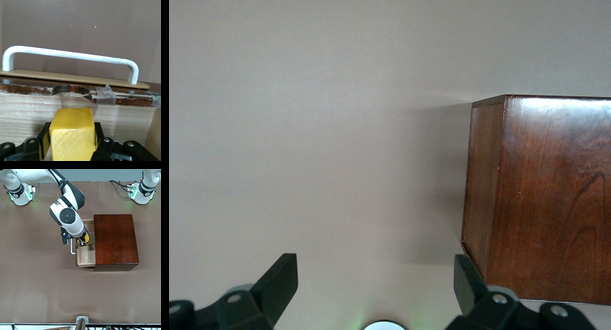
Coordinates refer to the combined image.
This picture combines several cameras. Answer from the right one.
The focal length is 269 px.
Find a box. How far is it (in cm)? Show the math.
Position in the image: (542, 199)
Edges: (536, 96), (536, 299)
Apparent size = 299 - 96 = 203 px
Physical size ≈ 33.6 cm
Distance from the camera = focal length · physical size / apparent size = 269 · 33.6 / 203 = 44.5 cm
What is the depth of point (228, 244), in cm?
70.3
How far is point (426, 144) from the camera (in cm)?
62.9
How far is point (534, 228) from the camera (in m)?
0.43
